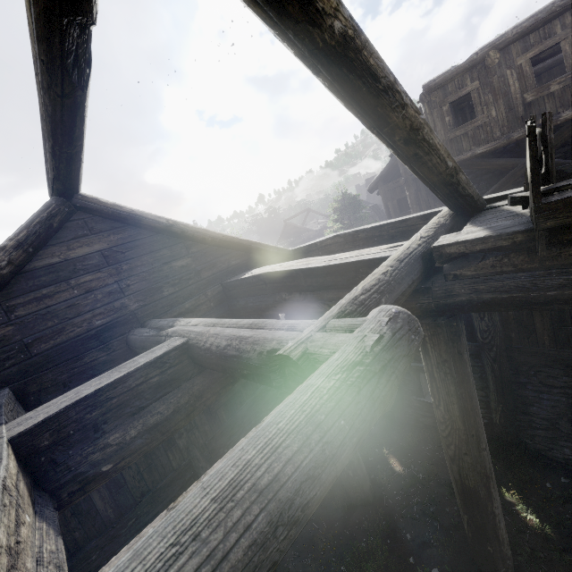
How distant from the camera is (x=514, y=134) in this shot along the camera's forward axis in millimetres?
9805

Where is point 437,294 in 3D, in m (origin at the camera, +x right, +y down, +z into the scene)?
(1.68, 0.09, 3.17)

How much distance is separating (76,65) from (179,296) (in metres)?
3.92

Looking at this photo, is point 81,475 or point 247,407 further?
point 247,407

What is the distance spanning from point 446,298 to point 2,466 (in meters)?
3.84

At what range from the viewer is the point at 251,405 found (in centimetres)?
698

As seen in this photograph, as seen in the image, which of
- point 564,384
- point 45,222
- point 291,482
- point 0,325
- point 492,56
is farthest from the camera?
point 492,56

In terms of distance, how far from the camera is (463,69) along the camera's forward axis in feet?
33.1

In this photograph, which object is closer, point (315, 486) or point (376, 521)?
point (315, 486)

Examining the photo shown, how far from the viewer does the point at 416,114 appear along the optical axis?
9.24ft

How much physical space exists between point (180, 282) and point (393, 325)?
197 inches

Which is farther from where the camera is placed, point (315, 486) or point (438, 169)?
point (438, 169)

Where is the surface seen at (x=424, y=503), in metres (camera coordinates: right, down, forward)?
(2.87, 4.50, 5.91)

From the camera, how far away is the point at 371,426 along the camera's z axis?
1484 mm

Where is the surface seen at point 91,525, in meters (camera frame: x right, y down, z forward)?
(-3.14, 3.87, 4.62)

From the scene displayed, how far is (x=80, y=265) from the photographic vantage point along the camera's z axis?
15.8 feet

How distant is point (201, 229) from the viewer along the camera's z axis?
625 cm

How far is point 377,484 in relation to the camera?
21.9 feet

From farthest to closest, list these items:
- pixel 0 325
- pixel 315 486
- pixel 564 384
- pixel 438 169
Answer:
1. pixel 564 384
2. pixel 0 325
3. pixel 438 169
4. pixel 315 486

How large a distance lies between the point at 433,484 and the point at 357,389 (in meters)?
6.83

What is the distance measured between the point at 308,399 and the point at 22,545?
1.60 metres

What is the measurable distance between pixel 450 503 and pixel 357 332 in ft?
21.1

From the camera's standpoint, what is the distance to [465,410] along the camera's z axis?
3.68m
